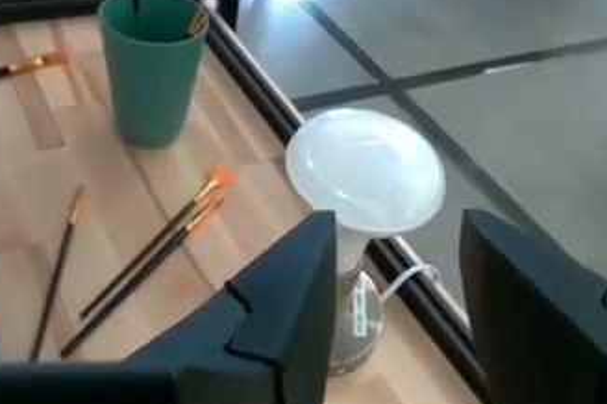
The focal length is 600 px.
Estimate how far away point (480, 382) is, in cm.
43.2
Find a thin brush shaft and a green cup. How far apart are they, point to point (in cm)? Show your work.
Thin brush shaft: pixel (161, 254), depth ≈ 46.1 cm
Green cup: pixel (158, 84), depth ≈ 49.4 cm
Gap in the image plane ≈ 13.4 cm
Depth gap = 49.4 − 46.1 = 3.3 cm
Straight-line distance = √(gap in the image plane² + depth gap²) = √(13.4² + 3.3²) = 13.8 cm
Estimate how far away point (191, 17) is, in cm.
51.8
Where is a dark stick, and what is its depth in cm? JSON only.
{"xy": [74, 210], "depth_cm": 47.5}
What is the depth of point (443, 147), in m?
2.071
